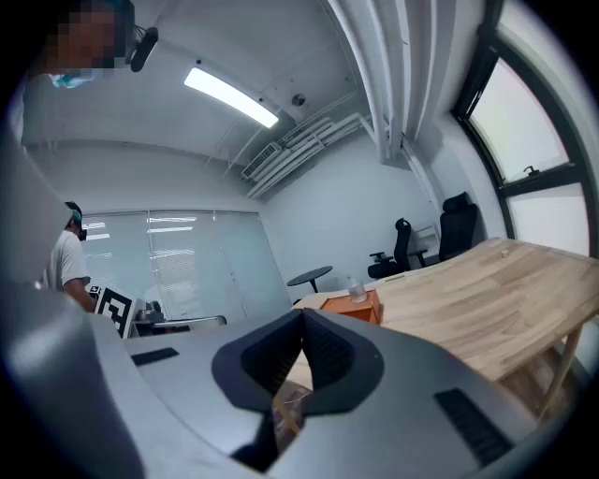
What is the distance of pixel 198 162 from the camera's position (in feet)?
7.42

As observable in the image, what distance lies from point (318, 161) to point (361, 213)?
1.35m

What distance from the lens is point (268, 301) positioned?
99.03 inches

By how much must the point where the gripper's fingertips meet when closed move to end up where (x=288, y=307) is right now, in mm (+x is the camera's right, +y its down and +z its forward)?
(-269, 1439, 2745)

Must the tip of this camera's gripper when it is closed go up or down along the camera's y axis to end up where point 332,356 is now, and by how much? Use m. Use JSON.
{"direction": "down", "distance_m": 0.026}

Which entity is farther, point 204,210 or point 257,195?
point 257,195

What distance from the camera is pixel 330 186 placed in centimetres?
250.4

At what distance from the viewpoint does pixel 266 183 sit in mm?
2792

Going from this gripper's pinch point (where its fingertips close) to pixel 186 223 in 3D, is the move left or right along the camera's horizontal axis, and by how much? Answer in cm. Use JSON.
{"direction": "left", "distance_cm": 181.0}

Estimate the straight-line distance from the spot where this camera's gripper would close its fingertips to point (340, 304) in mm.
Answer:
558

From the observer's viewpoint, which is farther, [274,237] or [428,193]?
[274,237]

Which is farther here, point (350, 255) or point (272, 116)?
point (350, 255)

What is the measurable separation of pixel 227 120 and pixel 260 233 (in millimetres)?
2221

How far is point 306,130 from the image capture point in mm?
2097

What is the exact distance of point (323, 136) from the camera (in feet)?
6.62

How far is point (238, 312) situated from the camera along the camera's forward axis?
200.4 centimetres

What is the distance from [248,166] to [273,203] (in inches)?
40.55

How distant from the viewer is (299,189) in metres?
2.85

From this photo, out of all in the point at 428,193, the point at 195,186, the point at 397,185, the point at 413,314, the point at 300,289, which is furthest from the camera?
the point at 300,289

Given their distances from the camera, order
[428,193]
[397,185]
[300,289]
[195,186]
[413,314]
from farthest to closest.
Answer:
[300,289]
[195,186]
[397,185]
[428,193]
[413,314]

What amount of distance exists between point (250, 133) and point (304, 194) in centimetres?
158.5

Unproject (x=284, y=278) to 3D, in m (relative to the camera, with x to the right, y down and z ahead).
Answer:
(-0.399, 0.916, 3.127)

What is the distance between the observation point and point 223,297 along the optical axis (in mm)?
1931

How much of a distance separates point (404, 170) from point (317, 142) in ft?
5.04

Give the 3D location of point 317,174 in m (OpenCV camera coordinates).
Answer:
(0.318, -1.256, 2.625)

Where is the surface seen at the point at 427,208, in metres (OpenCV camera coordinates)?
(1.916, -0.459, 1.707)

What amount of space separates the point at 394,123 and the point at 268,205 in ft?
9.42
